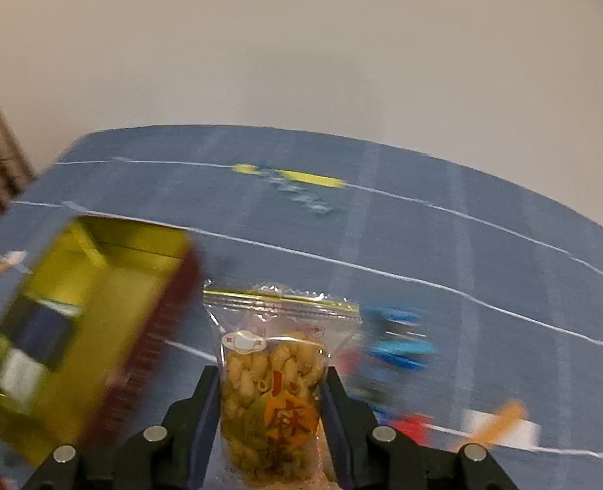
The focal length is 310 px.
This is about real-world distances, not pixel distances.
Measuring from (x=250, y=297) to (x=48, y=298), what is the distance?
0.29 m

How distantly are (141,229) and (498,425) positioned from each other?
37.0 centimetres

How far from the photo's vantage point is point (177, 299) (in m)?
0.24

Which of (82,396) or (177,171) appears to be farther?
(177,171)

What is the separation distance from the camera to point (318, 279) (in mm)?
284

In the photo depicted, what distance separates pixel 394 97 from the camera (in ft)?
1.29

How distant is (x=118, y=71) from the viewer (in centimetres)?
46.4

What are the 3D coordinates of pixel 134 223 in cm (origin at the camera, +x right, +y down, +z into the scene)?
(-16.2, -2.6, 27.5)

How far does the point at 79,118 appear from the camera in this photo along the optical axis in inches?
22.65

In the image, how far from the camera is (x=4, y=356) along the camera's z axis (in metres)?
0.19

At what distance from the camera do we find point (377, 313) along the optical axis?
9.72 inches

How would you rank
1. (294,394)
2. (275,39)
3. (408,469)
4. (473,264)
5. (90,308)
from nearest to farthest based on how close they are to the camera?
(408,469)
(294,394)
(90,308)
(473,264)
(275,39)

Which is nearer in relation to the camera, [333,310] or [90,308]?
[333,310]

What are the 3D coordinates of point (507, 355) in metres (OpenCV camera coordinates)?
(0.191, 0.090, 0.224)

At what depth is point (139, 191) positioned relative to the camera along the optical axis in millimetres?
394

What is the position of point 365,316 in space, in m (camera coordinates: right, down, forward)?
(0.055, 0.060, 0.255)

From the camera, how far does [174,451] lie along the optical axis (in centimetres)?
6.1

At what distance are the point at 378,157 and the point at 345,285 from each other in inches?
9.02

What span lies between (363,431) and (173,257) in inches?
10.87

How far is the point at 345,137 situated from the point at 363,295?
288 millimetres

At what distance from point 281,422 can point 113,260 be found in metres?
0.30

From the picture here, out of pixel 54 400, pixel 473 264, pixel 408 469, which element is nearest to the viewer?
pixel 408 469

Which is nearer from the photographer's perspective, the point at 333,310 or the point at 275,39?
the point at 333,310
